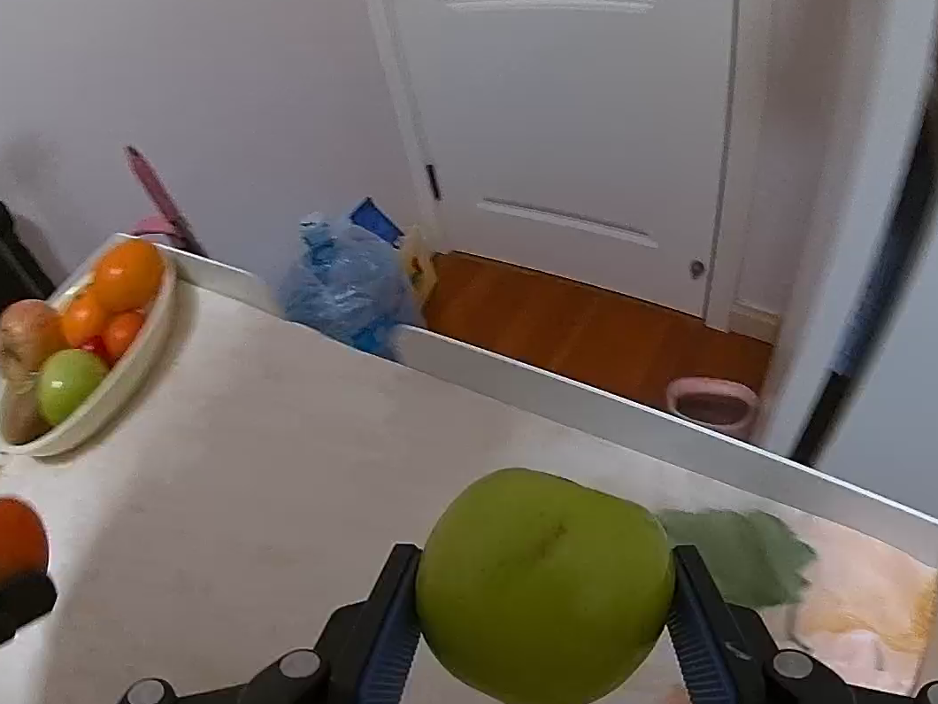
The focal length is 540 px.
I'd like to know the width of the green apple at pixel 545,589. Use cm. Approx. 4.9 cm.
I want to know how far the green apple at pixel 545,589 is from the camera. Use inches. Approx. 3.5 in.
